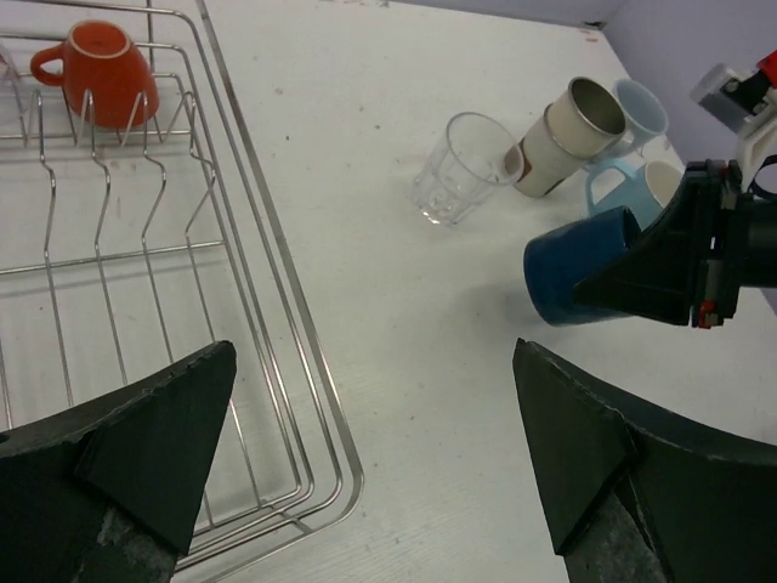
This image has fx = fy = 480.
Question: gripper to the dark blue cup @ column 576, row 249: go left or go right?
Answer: right

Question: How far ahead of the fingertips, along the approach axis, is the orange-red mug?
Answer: about 10.2 inches

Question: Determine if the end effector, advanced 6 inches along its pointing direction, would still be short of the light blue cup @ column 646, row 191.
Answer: yes

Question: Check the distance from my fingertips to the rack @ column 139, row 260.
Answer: about 11.4 inches

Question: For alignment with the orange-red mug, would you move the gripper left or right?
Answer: left

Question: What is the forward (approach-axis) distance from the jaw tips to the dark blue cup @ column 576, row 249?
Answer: about 7.4 inches

